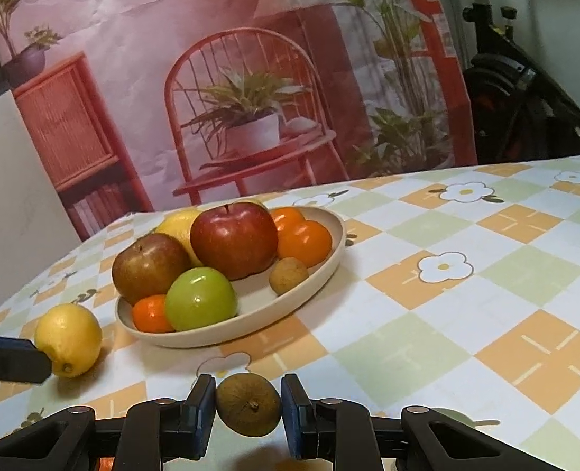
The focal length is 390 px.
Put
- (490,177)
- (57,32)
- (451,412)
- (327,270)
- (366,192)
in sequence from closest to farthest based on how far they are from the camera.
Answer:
(451,412), (327,270), (490,177), (366,192), (57,32)

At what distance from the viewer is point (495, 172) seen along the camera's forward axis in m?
0.395

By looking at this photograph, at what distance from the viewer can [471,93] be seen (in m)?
1.206

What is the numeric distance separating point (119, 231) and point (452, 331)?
0.604 meters

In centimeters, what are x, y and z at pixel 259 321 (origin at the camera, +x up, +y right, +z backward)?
(-5.2, -1.8, -23.6)

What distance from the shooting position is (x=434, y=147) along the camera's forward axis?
46.39 inches

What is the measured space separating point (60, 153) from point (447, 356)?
0.964 metres

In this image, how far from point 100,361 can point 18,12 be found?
0.961 metres

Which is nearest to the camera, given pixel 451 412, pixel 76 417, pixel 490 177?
pixel 76 417

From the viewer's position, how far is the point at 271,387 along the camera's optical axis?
5.17 inches

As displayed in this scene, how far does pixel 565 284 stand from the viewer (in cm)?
19.8

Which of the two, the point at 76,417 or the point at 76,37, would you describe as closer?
the point at 76,417

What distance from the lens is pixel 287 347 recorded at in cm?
23.2

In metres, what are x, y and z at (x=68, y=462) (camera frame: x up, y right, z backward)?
(-0.043, -0.042, -0.058)

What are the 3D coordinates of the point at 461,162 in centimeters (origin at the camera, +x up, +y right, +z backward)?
(25.7, 57.5, -122.6)

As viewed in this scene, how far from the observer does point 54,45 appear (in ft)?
2.514

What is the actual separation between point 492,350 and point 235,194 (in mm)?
911

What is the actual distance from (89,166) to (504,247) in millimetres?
919

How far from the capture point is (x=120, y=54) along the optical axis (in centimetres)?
83.4

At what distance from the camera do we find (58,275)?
53.8 cm

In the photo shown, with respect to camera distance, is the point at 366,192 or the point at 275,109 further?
the point at 275,109

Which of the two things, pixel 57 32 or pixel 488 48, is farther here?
pixel 488 48

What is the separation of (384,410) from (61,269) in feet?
1.876
